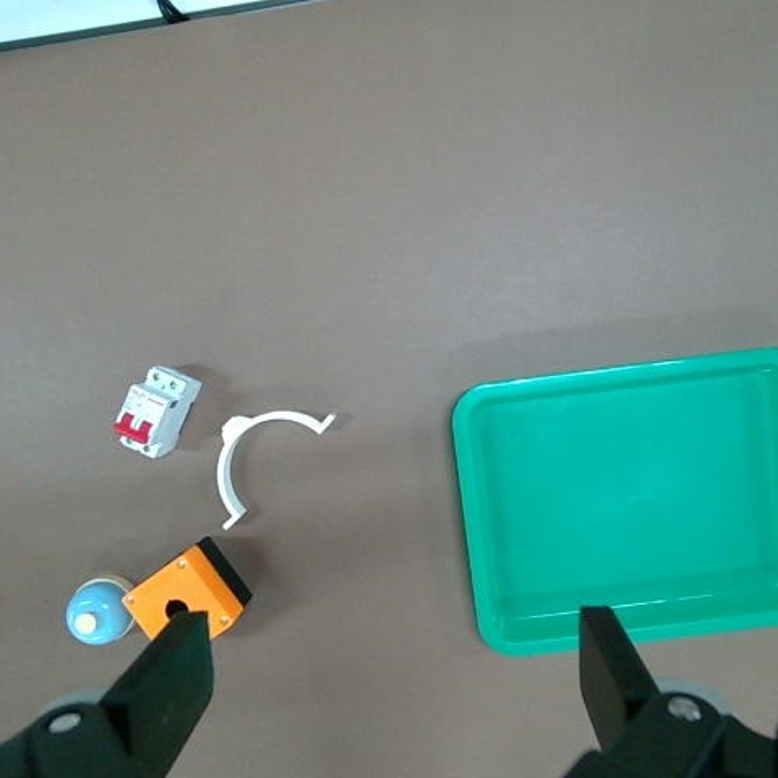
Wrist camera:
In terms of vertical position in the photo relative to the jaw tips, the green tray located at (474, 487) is further up.
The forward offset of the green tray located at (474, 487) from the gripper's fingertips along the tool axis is 42 centimetres.
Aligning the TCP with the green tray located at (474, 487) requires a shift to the right.
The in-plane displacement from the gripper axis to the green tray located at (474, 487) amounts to 5 centimetres to the right and 8 centimetres down.
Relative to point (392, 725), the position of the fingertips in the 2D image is higher.
